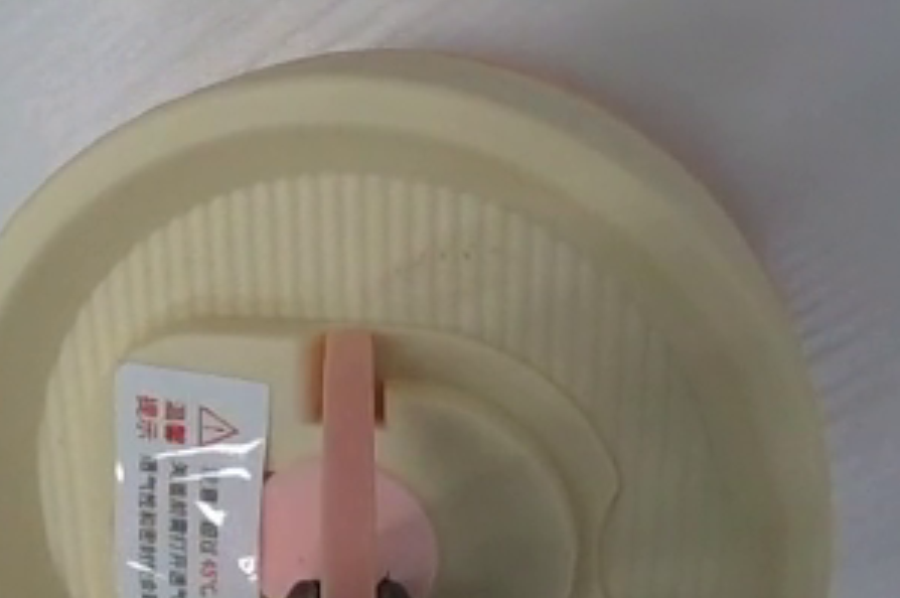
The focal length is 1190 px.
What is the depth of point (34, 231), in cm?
12.8
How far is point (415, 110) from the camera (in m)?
0.117
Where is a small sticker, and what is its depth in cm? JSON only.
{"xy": [191, 433], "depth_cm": 13.8}
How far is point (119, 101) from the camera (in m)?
0.199
